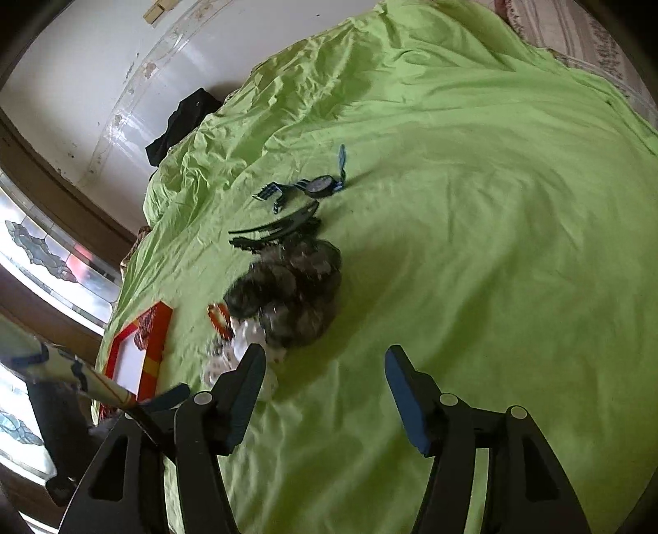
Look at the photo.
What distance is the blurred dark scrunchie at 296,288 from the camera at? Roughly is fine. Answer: roughly 179 mm
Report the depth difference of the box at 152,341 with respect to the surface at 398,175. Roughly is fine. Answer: roughly 82 mm
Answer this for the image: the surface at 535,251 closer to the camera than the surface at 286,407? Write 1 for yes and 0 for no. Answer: 1
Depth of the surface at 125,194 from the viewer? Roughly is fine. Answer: roughly 941 mm
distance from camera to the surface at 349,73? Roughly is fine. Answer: roughly 337 mm
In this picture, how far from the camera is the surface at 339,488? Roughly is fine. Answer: roughly 119 mm
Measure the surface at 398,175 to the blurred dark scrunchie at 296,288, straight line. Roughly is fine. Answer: roughly 168 mm
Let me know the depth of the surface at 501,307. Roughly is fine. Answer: roughly 128 mm
